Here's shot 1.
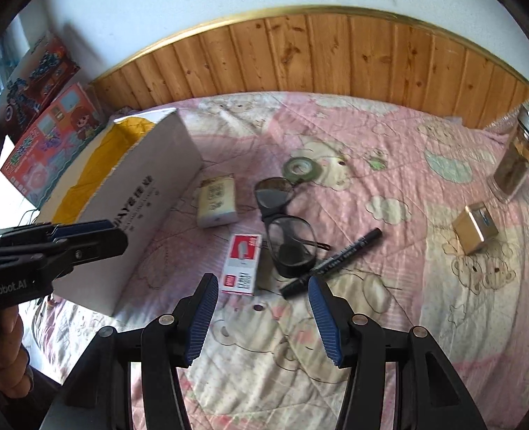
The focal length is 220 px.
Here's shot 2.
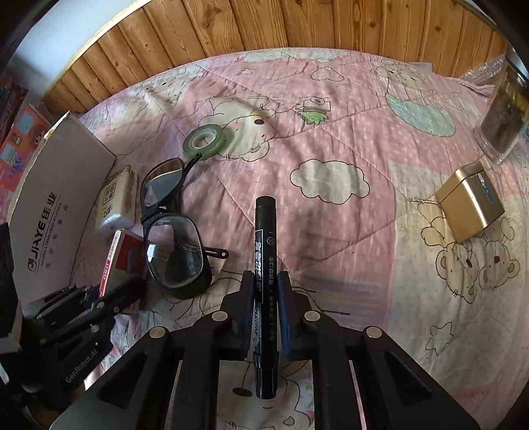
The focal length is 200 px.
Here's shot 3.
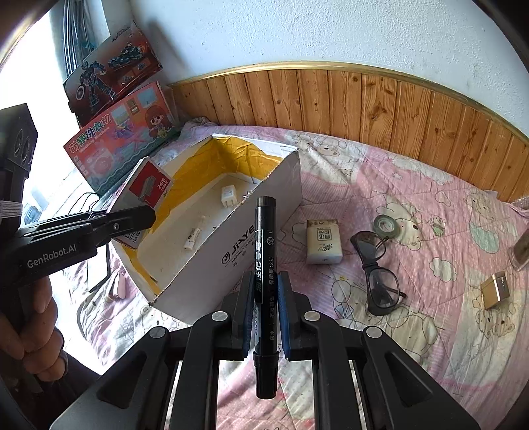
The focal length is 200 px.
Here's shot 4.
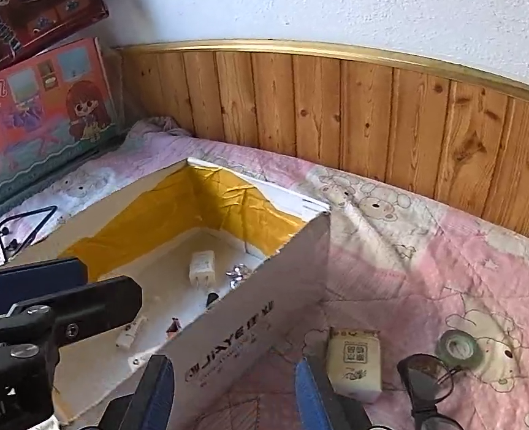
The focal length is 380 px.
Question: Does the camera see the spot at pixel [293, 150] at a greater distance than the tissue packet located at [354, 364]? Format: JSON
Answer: {"estimate": true}

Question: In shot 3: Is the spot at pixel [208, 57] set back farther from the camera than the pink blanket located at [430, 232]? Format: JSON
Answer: {"estimate": true}

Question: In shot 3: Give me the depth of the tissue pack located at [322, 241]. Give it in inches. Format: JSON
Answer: {"estimate_in": 11.9}

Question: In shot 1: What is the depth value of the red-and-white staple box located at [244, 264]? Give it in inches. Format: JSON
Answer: {"estimate_in": 9.0}

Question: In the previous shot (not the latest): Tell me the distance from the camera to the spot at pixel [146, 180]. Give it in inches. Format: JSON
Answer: {"estimate_in": 5.9}

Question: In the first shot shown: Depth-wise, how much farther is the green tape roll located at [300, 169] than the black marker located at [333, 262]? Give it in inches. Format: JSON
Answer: {"estimate_in": 3.8}

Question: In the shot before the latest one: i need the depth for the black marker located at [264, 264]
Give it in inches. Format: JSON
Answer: {"estimate_in": 4.7}

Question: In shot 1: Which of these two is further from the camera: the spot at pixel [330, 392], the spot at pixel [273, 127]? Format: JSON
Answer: {"estimate": "spot at pixel [273, 127]"}

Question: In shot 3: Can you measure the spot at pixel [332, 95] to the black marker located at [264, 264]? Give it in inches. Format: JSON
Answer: {"estimate_in": 20.8}

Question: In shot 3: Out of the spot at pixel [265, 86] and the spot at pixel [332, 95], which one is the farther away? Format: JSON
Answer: {"estimate": "spot at pixel [265, 86]"}

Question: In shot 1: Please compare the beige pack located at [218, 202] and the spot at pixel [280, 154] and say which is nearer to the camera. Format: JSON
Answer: {"estimate": "beige pack located at [218, 202]"}

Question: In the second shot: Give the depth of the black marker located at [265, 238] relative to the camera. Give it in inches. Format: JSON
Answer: {"estimate_in": 4.9}

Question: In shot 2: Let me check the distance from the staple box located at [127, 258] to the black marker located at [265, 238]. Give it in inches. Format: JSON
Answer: {"estimate_in": 4.6}

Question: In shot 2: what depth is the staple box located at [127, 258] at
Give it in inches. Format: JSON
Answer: {"estimate_in": 5.6}

